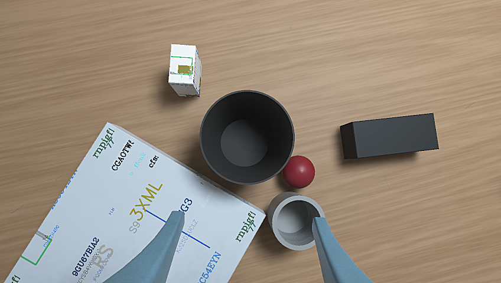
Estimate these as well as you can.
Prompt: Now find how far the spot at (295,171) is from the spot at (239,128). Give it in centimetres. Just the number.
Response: 9.0

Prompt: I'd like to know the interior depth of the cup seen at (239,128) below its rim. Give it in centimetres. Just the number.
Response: 8.5

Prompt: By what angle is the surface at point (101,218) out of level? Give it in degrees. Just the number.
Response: 0

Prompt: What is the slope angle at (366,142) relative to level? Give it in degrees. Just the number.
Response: 0

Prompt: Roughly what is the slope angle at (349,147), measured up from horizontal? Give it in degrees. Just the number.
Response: 90

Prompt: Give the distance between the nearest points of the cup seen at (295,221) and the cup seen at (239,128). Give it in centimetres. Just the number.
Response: 3.3

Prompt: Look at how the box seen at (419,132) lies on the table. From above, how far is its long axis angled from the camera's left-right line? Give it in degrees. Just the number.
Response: 7

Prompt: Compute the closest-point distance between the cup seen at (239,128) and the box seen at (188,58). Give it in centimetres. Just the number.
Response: 3.7

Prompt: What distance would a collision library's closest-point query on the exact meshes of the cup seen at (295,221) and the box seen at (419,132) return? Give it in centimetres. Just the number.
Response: 7.0

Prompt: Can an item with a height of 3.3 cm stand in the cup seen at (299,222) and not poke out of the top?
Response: Yep

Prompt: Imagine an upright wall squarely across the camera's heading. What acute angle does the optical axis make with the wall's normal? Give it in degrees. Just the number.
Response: 85

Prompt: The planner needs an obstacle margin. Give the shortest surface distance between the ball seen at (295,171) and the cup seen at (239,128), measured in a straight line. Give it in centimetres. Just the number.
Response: 1.7

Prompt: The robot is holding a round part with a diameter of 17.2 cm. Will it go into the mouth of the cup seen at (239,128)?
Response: Nope

